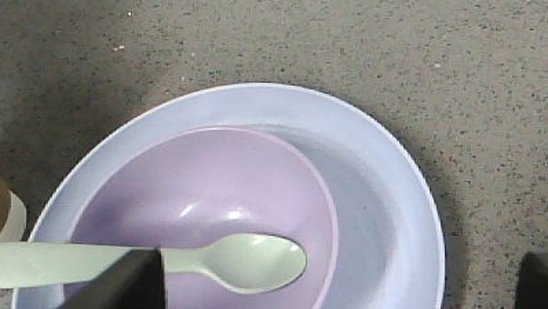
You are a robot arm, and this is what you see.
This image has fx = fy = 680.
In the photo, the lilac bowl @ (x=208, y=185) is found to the left of the gripper.
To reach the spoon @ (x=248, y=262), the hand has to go left.
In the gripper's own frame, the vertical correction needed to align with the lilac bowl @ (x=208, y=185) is 97 mm down.
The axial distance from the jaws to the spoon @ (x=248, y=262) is 208 mm.
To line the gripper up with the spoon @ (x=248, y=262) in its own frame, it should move 48 mm left and 125 mm down.
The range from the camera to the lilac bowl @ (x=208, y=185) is 382 mm.
